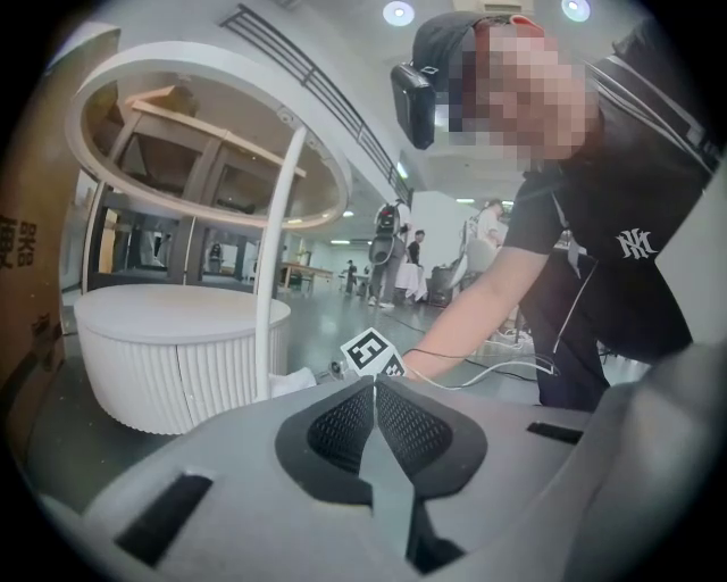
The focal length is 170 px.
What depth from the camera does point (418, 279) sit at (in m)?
2.539

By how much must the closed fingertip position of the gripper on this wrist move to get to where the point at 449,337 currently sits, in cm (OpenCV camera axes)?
(14.7, 3.5, 19.5)

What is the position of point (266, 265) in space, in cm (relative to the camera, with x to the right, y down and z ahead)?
(-8.5, -2.1, 13.2)

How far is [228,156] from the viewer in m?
0.460

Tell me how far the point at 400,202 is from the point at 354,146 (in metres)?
1.630

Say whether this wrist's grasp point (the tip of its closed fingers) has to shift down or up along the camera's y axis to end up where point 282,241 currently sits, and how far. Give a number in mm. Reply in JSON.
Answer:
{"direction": "up", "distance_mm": 292}

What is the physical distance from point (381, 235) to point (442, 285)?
7.975 feet

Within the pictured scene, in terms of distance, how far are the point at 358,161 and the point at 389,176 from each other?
1.763 m

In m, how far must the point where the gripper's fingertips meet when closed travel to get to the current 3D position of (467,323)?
0.262

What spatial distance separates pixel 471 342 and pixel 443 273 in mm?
4073

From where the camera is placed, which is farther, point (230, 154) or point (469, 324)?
point (230, 154)

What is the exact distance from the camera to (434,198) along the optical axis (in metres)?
4.998

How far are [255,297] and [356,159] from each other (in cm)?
336.7

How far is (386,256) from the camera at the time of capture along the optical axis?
220.8 centimetres

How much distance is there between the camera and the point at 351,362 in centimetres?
23.5

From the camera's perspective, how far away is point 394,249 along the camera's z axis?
223.5 cm

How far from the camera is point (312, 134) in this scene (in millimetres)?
135

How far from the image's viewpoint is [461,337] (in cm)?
29.7

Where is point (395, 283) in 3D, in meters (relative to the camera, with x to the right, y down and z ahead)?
(0.400, -0.103, 2.450)

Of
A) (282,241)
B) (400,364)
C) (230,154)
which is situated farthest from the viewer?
(282,241)

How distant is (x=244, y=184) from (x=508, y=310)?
108.2 cm

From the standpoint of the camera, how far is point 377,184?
3535 millimetres

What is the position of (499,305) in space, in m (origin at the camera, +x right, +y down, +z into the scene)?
(0.258, 0.028, 0.291)

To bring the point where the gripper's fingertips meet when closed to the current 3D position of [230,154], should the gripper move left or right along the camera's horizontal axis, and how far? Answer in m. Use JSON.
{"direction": "left", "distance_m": 0.553}

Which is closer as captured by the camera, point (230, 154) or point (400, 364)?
point (400, 364)

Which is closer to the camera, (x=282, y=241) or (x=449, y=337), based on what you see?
(x=449, y=337)

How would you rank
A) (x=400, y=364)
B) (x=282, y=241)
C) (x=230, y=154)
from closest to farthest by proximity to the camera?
(x=400, y=364) < (x=230, y=154) < (x=282, y=241)
